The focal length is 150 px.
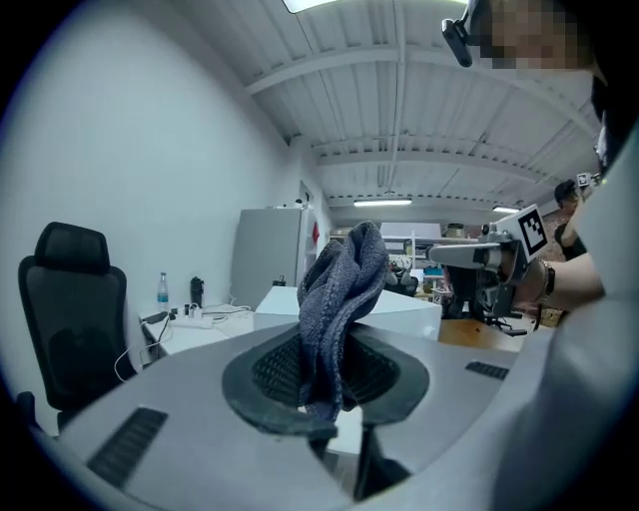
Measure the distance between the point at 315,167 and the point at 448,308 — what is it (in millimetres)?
3165

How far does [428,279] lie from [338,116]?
3364mm

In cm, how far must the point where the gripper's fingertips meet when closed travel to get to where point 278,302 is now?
24.5

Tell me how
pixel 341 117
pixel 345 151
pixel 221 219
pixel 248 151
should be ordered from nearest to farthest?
pixel 221 219 → pixel 248 151 → pixel 341 117 → pixel 345 151

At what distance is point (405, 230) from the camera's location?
363.1cm

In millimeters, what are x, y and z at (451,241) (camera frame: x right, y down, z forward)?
(2920, -176, 2724)

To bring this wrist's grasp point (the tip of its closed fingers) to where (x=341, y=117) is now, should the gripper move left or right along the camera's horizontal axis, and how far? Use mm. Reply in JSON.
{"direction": "right", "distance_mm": 265}

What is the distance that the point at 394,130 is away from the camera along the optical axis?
153.4cm

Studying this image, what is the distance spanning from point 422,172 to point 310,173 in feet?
6.776

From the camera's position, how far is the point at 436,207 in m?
3.130

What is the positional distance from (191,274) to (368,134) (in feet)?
8.179

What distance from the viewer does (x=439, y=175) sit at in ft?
7.298

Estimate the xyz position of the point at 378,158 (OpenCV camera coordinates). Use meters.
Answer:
(0.892, -1.380, 2.004)

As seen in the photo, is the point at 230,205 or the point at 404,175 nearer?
the point at 230,205

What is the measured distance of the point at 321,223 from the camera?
3.346 m

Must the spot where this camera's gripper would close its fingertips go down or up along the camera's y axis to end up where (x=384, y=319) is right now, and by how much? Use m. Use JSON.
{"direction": "down", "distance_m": 0.099}

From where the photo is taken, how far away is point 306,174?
1.911 m

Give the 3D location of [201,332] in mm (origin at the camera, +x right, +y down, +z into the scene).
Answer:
(-527, 373, 516)

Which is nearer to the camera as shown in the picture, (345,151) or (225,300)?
(225,300)

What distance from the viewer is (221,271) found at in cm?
102.0

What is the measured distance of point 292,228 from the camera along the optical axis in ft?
3.289

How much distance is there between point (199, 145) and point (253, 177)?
588 mm

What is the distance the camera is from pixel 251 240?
103.4 centimetres

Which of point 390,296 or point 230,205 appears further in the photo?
point 230,205

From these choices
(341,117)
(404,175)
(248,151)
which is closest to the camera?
(248,151)

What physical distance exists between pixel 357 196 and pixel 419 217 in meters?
1.644

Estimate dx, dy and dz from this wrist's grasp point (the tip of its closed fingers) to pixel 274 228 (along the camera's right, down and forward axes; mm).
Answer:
(-328, -200, 910)
